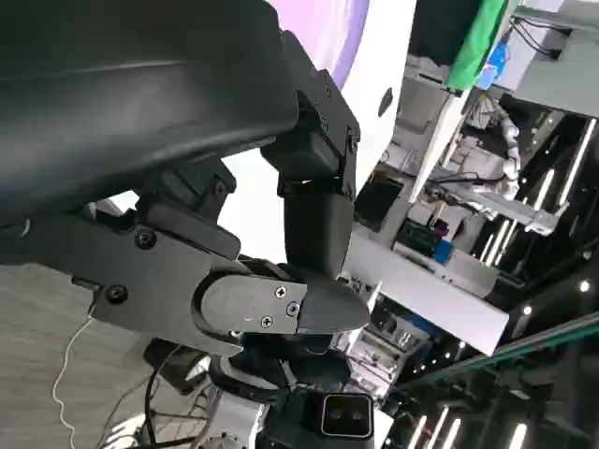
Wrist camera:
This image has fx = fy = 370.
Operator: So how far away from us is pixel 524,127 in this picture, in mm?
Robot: About 2611 millimetres.
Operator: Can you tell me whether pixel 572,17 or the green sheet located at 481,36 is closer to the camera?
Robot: The green sheet located at 481,36.
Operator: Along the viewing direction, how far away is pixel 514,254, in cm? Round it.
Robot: About 478 centimetres.
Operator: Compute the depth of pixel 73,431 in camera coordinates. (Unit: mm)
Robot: About 1626 millimetres.
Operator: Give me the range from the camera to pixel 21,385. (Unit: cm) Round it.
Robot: About 126 centimetres.
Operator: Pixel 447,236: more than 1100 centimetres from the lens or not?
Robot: Nope.
